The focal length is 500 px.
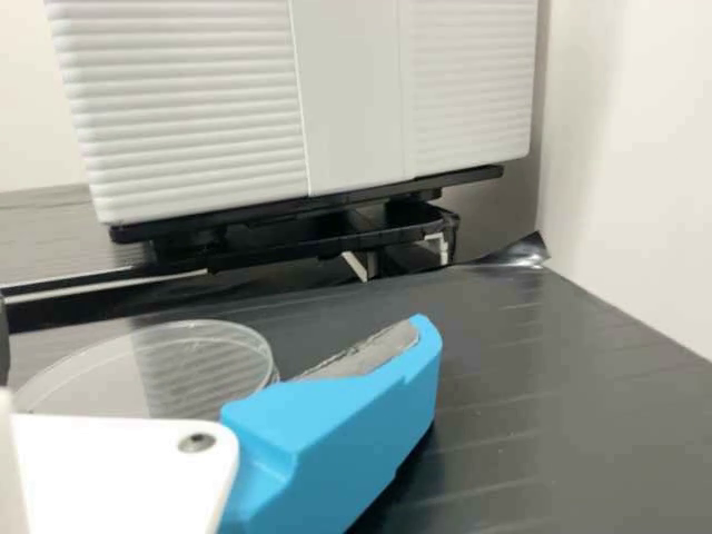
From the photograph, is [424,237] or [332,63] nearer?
[332,63]

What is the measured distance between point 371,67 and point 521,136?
0.128m

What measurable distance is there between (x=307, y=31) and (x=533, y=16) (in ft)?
0.516

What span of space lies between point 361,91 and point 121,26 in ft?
0.445

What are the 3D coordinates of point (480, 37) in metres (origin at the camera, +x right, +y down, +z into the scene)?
(0.081, -0.149, 0.328)

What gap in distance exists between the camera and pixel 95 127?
0.887ft

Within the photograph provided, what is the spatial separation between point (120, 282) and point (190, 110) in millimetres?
149

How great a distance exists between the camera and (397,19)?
1.002ft

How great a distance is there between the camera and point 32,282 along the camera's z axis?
1.163 feet

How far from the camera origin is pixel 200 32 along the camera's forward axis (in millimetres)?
273

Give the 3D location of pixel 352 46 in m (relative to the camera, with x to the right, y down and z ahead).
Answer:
(-0.002, -0.132, 0.302)

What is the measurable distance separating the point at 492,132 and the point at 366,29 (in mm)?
115

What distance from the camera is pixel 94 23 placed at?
0.256 metres

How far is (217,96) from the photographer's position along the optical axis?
0.939 feet

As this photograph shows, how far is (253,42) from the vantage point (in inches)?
11.16

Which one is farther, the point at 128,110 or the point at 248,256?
the point at 248,256

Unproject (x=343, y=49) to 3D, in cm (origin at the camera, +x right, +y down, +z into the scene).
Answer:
(-0.7, -12.9, 30.1)

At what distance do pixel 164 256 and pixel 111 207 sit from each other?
8.5cm

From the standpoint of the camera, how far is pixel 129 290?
36.6 cm

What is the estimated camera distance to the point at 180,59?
274 millimetres
